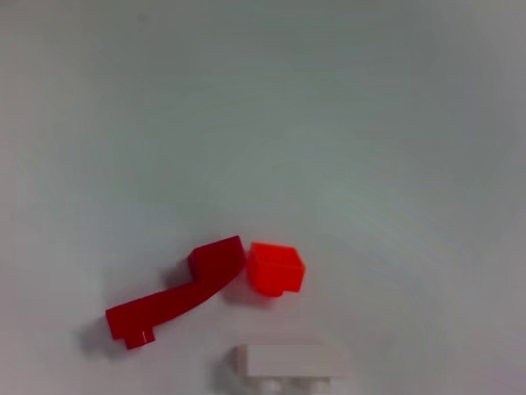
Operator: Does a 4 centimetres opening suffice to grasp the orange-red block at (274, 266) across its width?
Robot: yep
